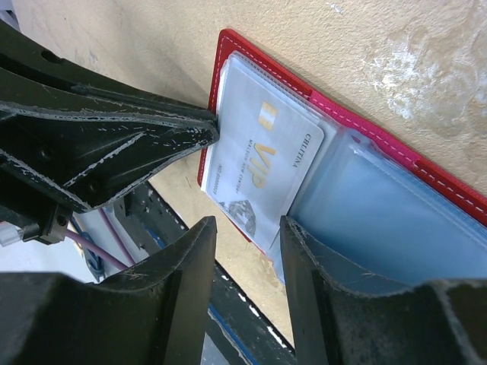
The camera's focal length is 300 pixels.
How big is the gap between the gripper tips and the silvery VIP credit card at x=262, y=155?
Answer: 0.035 m.
